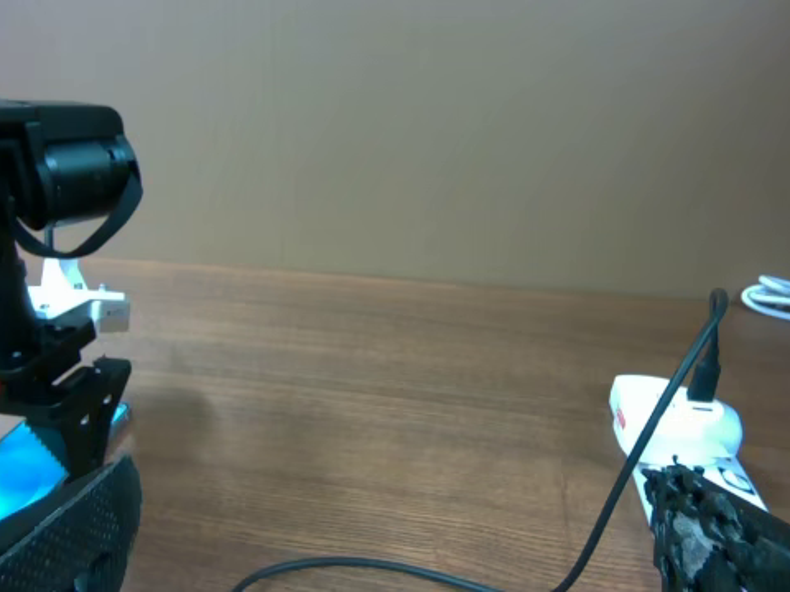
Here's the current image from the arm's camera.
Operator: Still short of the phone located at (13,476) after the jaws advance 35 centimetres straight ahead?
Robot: no
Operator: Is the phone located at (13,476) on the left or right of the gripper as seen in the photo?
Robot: For the phone located at (13,476), it's left.
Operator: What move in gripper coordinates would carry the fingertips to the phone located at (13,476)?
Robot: It's 23.9 centimetres left, 16.7 centimetres down and 17.7 centimetres forward.
